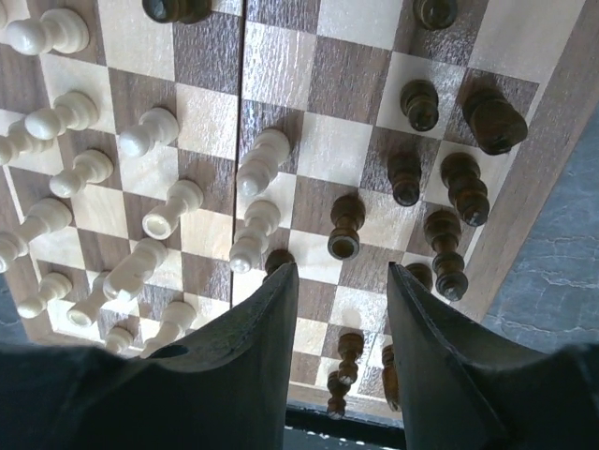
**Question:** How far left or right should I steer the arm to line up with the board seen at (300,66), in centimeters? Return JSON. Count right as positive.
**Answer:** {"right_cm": -1.6}

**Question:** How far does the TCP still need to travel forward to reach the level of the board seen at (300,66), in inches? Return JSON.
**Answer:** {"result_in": 2.8}

